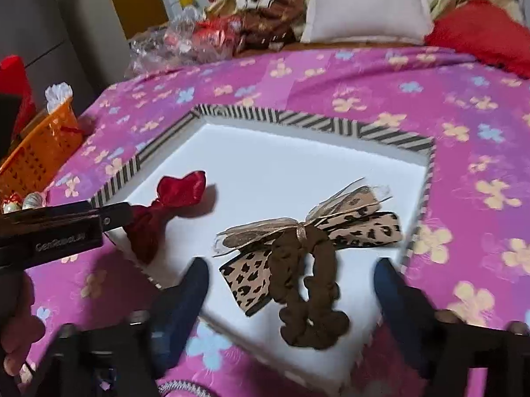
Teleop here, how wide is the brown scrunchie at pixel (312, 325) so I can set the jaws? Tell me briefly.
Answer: I'd estimate 4.4 cm.
